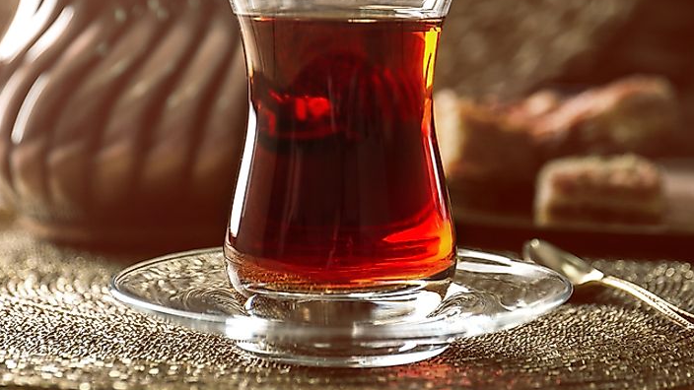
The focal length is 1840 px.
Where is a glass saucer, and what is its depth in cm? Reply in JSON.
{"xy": [338, 317], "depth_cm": 45.4}
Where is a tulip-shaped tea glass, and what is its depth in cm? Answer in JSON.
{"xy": [339, 177], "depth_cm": 46.6}
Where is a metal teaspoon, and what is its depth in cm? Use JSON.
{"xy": [632, 290], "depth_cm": 49.6}
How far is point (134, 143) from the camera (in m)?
0.58
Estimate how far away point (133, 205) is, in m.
0.59
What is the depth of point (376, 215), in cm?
46.4
